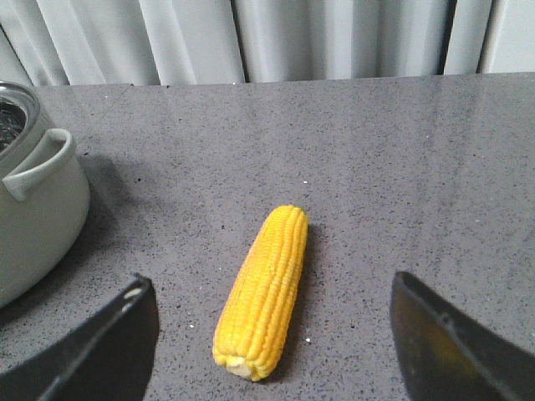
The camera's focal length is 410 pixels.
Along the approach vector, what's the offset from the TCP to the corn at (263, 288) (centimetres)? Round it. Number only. 16
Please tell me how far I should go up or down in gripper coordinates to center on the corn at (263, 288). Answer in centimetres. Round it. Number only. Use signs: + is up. -10
